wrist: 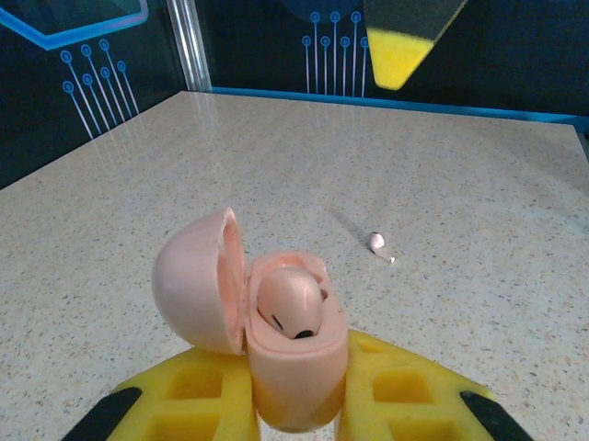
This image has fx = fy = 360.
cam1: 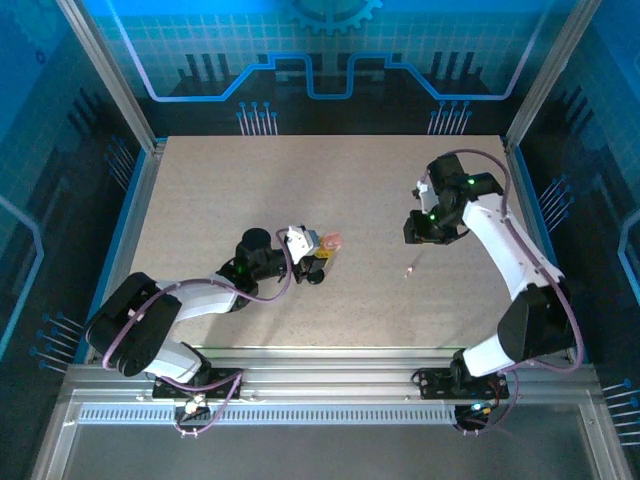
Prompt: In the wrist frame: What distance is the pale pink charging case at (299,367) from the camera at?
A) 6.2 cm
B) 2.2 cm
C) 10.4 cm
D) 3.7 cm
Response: A

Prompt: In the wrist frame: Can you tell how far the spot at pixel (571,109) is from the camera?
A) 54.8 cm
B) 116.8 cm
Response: A

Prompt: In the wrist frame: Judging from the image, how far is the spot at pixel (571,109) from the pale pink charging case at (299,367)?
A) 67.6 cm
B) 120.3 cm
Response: A

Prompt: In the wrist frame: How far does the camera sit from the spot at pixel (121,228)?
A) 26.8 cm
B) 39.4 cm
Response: B

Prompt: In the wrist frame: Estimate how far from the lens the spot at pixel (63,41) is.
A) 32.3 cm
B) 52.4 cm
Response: B

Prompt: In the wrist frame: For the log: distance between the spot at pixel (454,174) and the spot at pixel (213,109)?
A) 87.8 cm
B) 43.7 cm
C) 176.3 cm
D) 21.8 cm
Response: B

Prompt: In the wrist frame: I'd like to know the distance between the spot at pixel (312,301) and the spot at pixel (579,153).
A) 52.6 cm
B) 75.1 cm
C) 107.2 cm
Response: A

